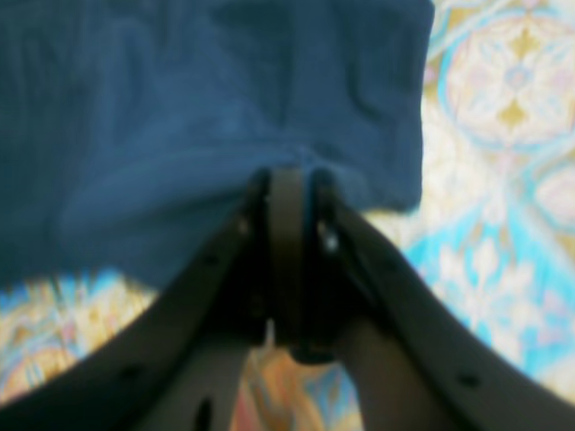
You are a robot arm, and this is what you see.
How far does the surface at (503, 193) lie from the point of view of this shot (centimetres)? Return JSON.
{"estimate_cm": 22.0}

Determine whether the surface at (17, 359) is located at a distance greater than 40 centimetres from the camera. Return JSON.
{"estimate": false}

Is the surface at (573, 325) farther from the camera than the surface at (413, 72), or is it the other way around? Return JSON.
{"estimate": "surface at (413, 72)"}

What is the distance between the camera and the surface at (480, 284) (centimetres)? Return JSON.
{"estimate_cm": 21.3}

